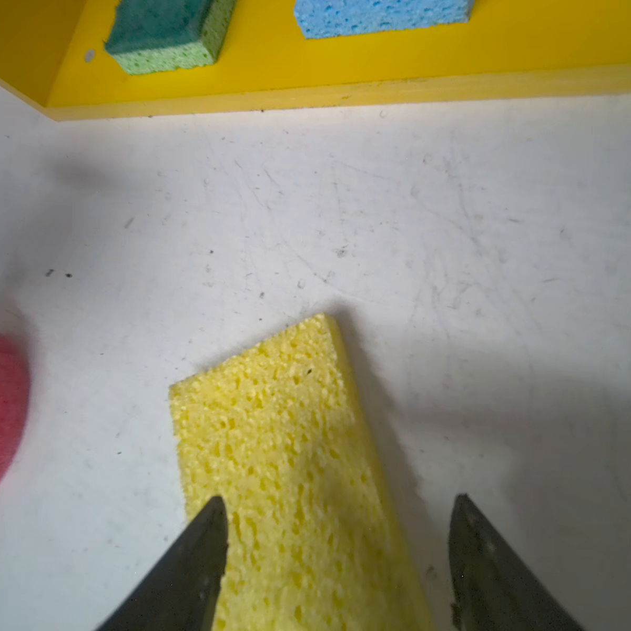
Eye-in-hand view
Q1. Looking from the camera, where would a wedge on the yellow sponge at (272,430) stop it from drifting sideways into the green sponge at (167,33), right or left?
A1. left

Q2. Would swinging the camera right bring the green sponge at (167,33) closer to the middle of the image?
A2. no

